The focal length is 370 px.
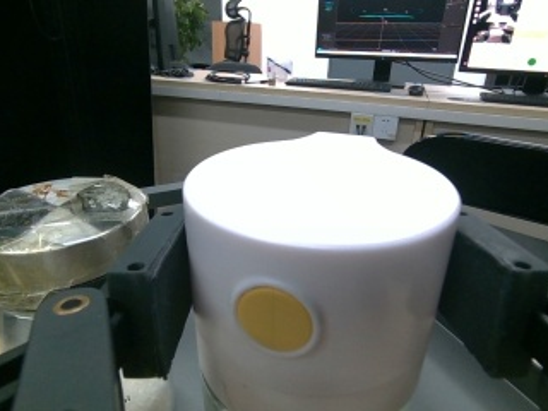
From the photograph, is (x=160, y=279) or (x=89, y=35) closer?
(x=160, y=279)

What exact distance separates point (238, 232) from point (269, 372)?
0.030 meters

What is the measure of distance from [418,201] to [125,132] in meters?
1.513

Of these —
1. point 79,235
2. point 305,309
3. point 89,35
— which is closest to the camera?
point 305,309

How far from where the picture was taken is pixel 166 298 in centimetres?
7.7

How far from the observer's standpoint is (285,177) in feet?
0.275

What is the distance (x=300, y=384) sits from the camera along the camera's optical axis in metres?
0.073

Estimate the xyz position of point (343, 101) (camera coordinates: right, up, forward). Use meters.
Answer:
(0.266, 0.396, 1.423)

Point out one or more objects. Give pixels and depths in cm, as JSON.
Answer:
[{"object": "foil-wrapped metal lid", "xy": [43, 240], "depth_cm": 12.7}, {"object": "white cylindrical lidded container", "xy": [322, 274], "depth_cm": 6.3}]

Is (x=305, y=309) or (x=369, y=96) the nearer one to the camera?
(x=305, y=309)

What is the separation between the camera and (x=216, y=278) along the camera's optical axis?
73 millimetres

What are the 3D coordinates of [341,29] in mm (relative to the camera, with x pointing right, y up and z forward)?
(306, 793, 1676)

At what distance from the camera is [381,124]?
1416 mm

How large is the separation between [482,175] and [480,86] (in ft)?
3.559

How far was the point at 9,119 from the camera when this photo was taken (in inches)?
51.12

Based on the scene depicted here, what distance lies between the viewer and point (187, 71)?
5.866 ft

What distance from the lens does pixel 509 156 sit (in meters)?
0.726

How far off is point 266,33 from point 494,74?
181.8 cm
